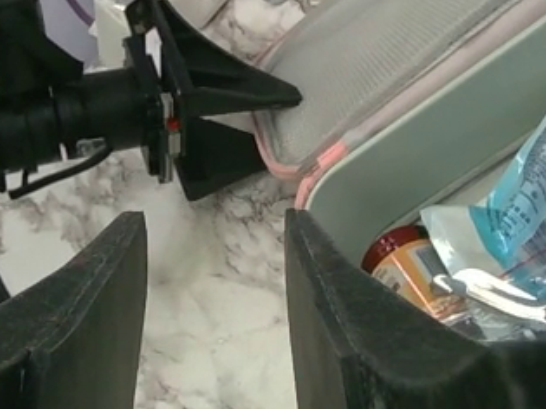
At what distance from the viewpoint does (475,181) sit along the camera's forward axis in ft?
1.32

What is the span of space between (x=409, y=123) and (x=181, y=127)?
149 millimetres

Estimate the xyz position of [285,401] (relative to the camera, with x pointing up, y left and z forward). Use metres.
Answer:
(-0.115, -0.007, 0.416)

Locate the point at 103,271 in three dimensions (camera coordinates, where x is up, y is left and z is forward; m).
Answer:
(-0.010, 0.027, 0.106)

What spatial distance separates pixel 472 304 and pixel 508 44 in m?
0.13

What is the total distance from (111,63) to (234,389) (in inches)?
10.17

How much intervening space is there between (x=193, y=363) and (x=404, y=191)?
0.19 metres

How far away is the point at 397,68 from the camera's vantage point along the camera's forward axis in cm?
38.3

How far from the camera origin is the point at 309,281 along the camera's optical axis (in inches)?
4.06

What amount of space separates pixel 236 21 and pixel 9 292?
32.8 centimetres

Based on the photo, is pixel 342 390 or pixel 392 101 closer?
pixel 342 390

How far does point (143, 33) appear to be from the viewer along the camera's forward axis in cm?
46.7

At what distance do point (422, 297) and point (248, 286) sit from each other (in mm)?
162

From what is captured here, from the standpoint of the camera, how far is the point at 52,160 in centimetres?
42.7

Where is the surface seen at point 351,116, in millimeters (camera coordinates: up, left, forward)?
(49, -43, 381)

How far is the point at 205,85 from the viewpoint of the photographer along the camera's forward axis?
0.45m

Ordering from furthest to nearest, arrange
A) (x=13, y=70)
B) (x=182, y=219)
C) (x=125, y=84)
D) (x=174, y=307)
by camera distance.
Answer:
(x=182, y=219)
(x=174, y=307)
(x=125, y=84)
(x=13, y=70)

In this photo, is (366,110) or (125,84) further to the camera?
(125,84)

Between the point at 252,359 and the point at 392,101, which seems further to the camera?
the point at 252,359

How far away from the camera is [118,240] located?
123mm

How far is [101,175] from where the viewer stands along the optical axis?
0.63m

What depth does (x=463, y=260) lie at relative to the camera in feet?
1.09

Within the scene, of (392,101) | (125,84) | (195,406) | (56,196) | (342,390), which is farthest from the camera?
(56,196)
